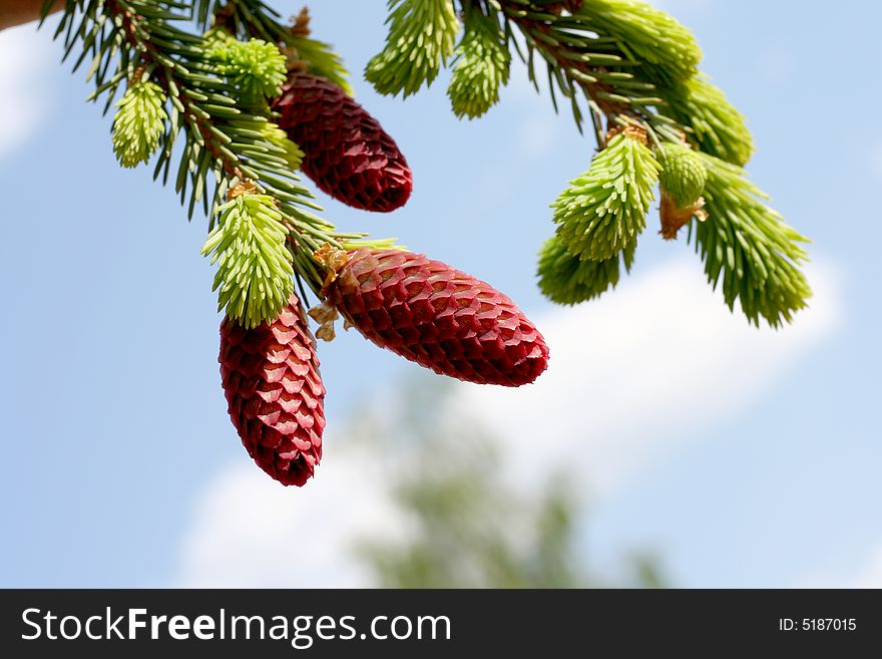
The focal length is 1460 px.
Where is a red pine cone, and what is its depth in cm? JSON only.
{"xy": [438, 318], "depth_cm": 30.9}
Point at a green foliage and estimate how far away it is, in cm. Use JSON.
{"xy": [749, 247], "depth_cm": 36.2}
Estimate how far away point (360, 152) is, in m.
0.35
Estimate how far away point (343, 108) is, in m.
0.36
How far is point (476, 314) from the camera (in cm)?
30.7
